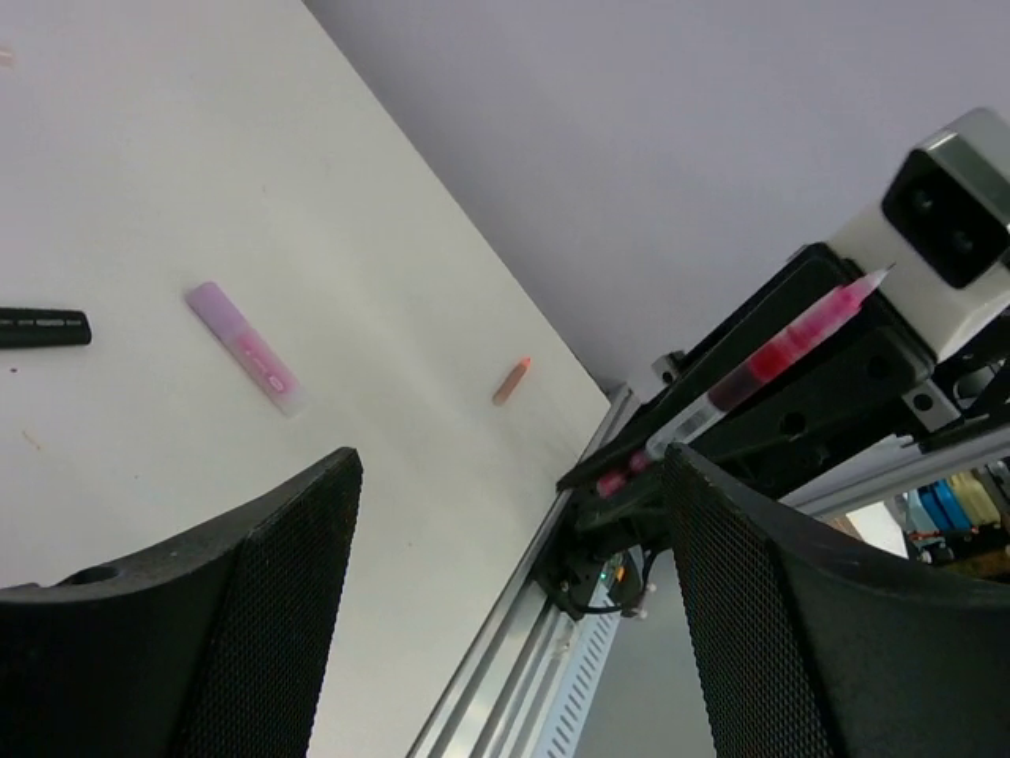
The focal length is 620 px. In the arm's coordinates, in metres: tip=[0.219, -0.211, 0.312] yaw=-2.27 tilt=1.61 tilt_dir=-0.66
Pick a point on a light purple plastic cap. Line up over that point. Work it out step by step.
Light purple plastic cap: pixel (209, 300)
Going straight down, the gripper lands at: (123, 715)
Error right in the image: about -0.054 m, ignoring height (the point only appears right of the landing spot because of the viewpoint)
Error up in the image: about 0.267 m
Image right, in the arm's axes = (cos(yaw), sin(yaw)) = (cos(-2.27), sin(-2.27)) = (-0.644, -0.765)
Image up, in the arm's axes = (-sin(yaw), cos(yaw)) = (0.765, -0.644)
Move = error right * image right + error up * image up = -0.054 * (-0.644, -0.765) + 0.267 * (0.765, -0.644) = (0.239, -0.131) m
Goal = tip + move = (0.219, -0.211) + (0.239, -0.131) = (0.458, -0.342) m
Distance to move = sqrt(0.239^2 + (-0.131)^2) = 0.273 m
Lined up to begin with (within 0.02 m)? 0.273 >= 0.02, so no
